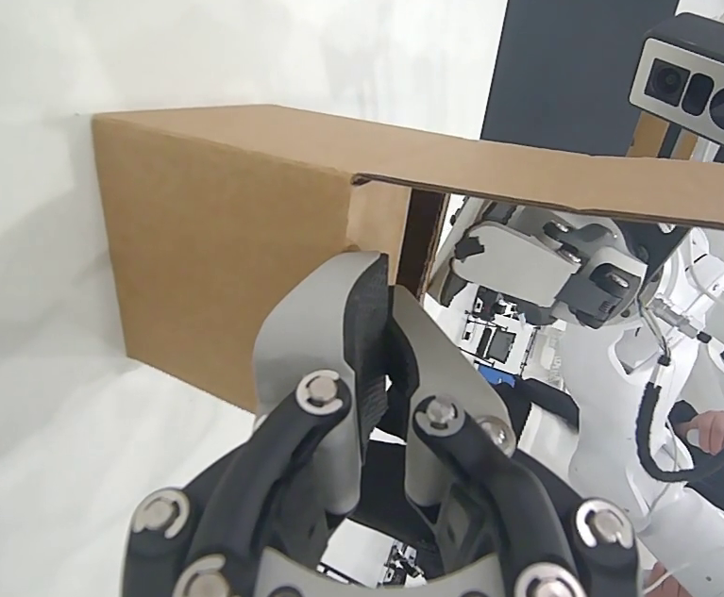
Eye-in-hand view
How far away from the viewer does pixel x=542, y=220 sit?
17.4 cm

Is pixel x=523, y=396 at less than 40 cm from the camera? Write 1 for yes and 0 for no.
0

Would you say pixel x=260, y=286 or pixel x=431, y=406 is farther from the camera?
Pixel x=260, y=286

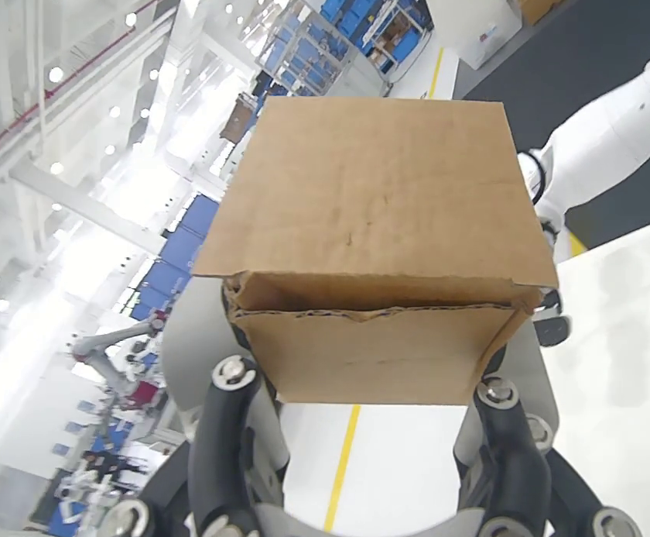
How far away from the viewer does pixel x=18, y=521 sit?
647.4 cm

Is pixel x=273, y=265 at less than 20 cm from the camera? Write 1 for yes and 0 for no.
1

Would you say pixel x=599, y=386 or pixel x=340, y=514 is farther from the camera?
Pixel x=340, y=514

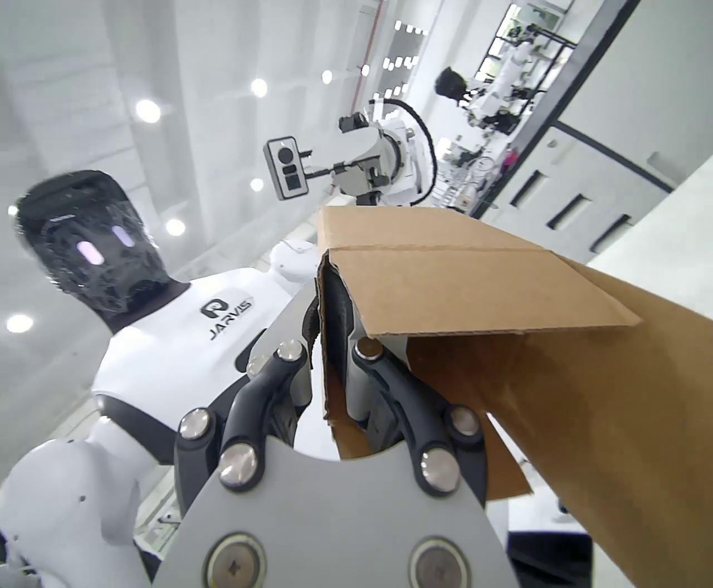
How far away from the viewer does pixel x=434, y=31 sit?
494.2 cm

Is pixel x=96, y=177 at less than 60 cm from the camera? Write 1 for yes and 0 for no.
1

Would you say pixel x=318, y=93 or pixel x=71, y=123 is farther from the camera?
Pixel x=318, y=93

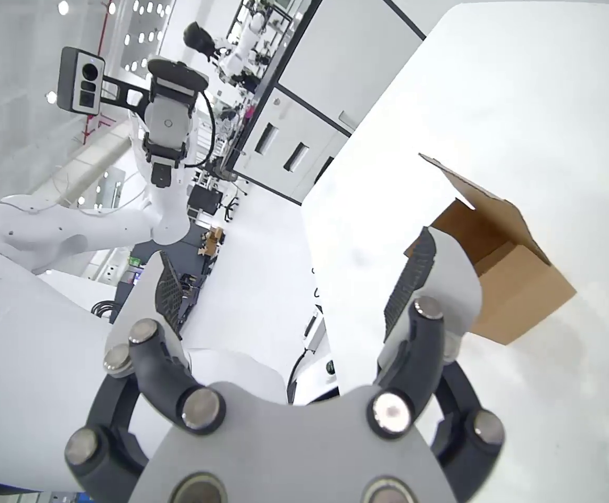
How far away from the viewer does pixel x=274, y=283 sit?
230.4 cm

Is pixel x=553, y=142 at less than 60 cm from the camera? Write 1 for yes and 0 for no.
1

Would you say pixel x=225, y=22 or pixel x=362, y=349 is farther from the camera?
Pixel x=225, y=22

